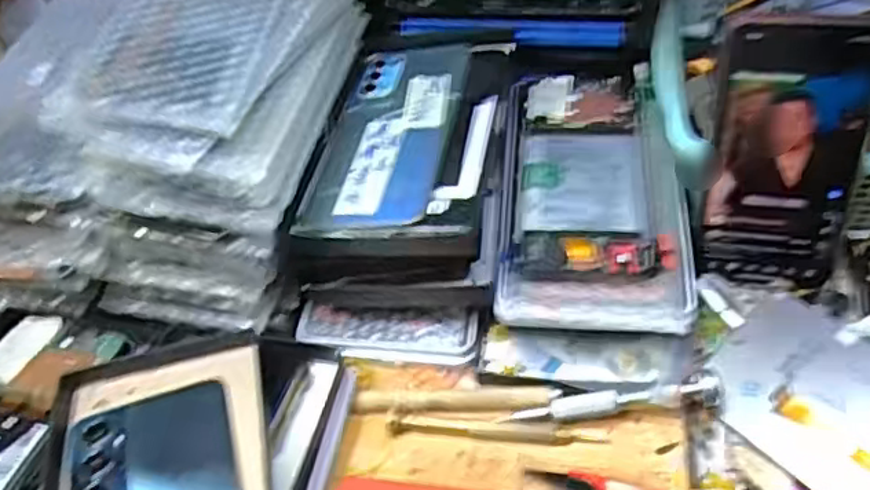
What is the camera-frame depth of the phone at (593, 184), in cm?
43.5
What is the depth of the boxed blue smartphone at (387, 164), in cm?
43.9
